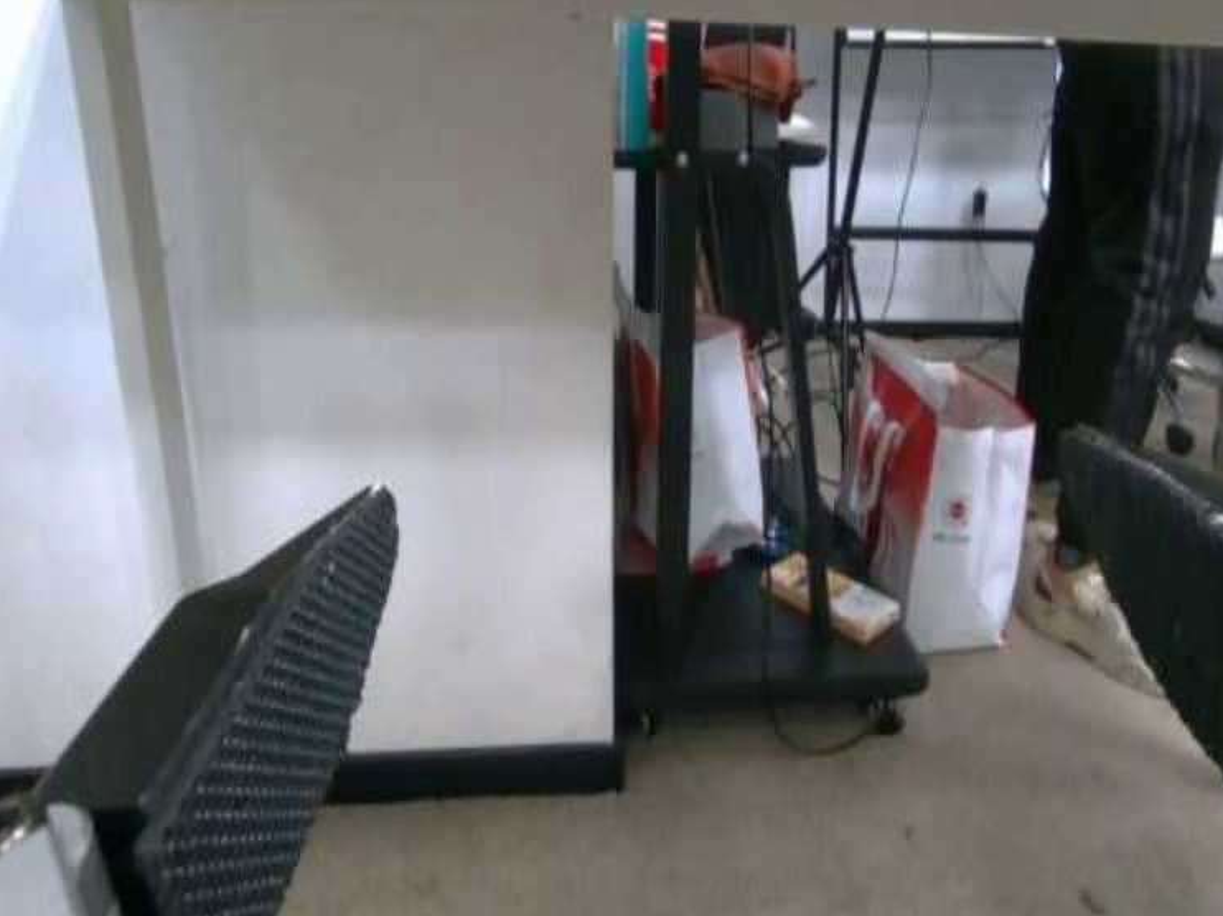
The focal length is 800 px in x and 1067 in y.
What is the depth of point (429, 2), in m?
0.65
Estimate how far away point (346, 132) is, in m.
0.77
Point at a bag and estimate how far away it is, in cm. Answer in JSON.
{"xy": [933, 493], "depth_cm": 115.5}
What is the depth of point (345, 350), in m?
0.82
